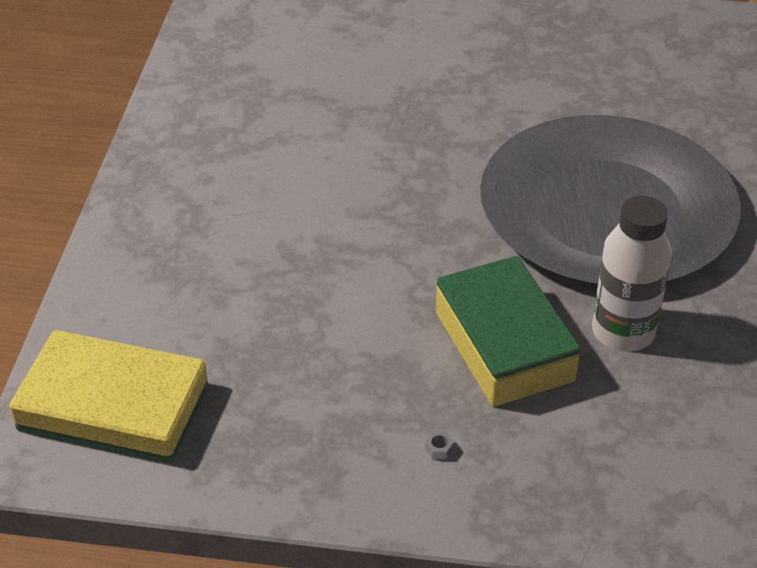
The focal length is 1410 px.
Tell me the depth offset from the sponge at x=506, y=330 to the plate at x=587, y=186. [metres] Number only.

0.152

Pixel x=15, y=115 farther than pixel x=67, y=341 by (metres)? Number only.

1.334

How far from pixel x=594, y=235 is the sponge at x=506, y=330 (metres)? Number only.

0.152

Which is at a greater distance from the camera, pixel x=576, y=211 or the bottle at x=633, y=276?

pixel x=576, y=211

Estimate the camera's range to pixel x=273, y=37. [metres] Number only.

1.249

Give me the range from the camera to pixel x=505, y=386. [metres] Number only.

0.931

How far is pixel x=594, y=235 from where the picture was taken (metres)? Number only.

1.058

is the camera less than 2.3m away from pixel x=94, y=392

Yep

